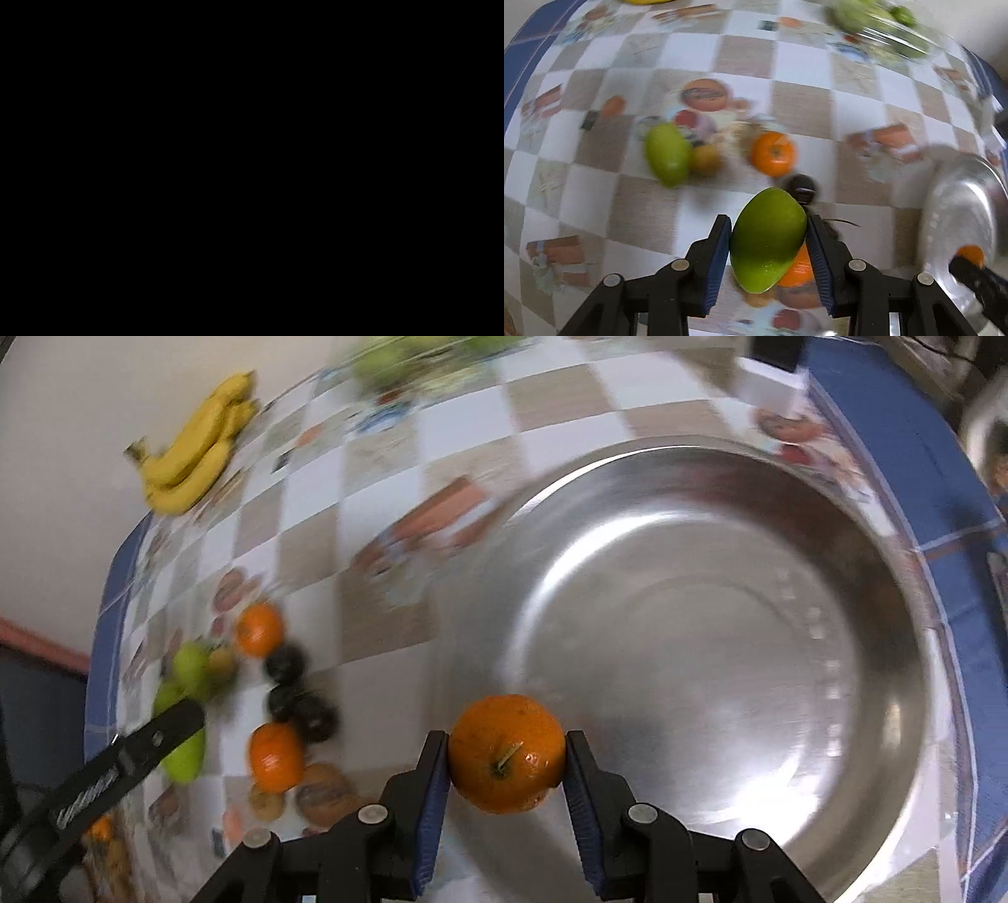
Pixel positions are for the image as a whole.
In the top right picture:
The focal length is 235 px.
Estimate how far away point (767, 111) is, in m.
0.225
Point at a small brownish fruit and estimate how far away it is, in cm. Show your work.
Pixel: (705, 161)
Opposite edges: (707, 143), (707, 177)
Apparent size = 177 − 143 = 34 px
True size ≈ 2.7 cm
Distance from the camera = focal length × true size ÷ apparent size = 235 × 2.7 ÷ 34 = 18.7 cm
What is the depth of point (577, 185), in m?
0.176
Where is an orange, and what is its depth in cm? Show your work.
Pixel: (773, 153)
Opposite edges: (750, 149), (796, 159)
Apparent size = √((796 − 750)² + (159 − 149)²) = 47 px
True size ≈ 3.7 cm
Distance from the camera = focal length × true size ÷ apparent size = 235 × 3.7 ÷ 47 = 18.5 cm
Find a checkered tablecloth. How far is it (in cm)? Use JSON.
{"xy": [799, 73], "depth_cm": 24.5}
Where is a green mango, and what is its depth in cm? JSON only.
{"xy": [768, 239], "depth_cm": 10.2}
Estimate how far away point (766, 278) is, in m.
0.102
